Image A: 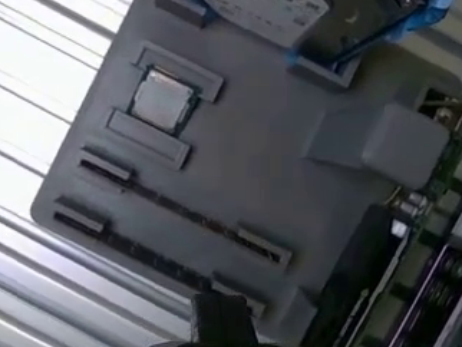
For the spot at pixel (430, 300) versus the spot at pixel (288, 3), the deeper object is the spot at pixel (430, 300).
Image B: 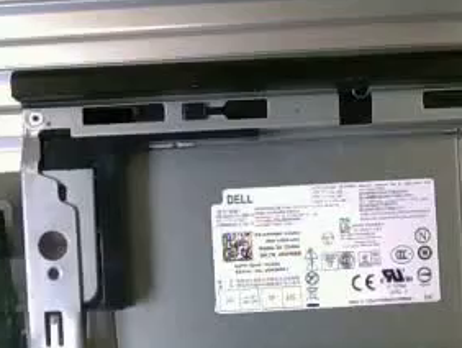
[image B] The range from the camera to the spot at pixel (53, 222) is 206 millimetres.
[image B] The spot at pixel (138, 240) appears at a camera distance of 220 millimetres.
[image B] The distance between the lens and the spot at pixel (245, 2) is 391 millimetres.
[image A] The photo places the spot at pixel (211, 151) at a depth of 365 millimetres.
